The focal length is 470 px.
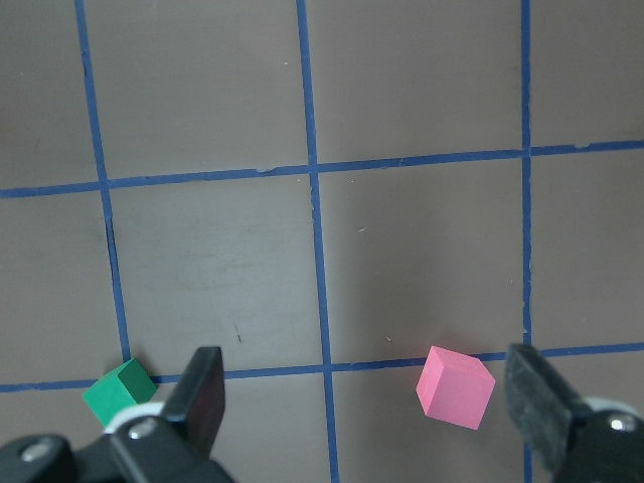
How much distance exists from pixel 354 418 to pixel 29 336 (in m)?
0.402

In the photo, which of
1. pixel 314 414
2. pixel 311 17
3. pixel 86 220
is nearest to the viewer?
pixel 311 17

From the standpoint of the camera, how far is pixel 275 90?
0.515 meters

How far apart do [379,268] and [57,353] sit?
39.8 cm

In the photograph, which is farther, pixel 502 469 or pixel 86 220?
pixel 502 469

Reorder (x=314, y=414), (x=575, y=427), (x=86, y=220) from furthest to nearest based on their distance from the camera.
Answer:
1. (x=314, y=414)
2. (x=86, y=220)
3. (x=575, y=427)

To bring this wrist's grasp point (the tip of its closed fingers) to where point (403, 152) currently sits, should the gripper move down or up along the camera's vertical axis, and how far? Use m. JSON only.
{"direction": "up", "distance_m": 0.136}

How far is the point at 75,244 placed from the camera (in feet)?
1.778

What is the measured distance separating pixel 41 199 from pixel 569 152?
0.597 m

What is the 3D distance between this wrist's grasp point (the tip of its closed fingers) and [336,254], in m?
0.385

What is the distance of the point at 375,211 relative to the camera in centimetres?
53.5

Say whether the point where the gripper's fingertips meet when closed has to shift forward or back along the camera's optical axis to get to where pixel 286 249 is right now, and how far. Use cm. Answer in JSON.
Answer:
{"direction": "forward", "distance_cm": 38.3}

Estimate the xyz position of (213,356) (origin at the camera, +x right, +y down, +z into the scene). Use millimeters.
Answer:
(-33, 34, 135)

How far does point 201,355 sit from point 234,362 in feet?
1.474

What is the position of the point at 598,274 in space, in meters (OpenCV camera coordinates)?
(0.311, 0.040, 0.546)

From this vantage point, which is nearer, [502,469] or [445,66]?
[445,66]

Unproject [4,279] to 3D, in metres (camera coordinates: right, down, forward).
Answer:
(-0.381, 0.046, 0.549)

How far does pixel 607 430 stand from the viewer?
0.096 metres

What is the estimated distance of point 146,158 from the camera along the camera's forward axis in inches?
20.73

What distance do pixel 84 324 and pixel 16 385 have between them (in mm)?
119

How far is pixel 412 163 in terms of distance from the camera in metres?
0.526

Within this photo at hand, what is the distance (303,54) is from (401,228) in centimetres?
22.0

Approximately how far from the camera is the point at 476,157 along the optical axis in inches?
20.65

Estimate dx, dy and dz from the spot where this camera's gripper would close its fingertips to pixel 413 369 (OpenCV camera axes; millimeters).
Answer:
(88, 117, 405)

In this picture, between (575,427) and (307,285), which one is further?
(307,285)

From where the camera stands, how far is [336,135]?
1.712 ft

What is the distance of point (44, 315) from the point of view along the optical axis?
556 mm
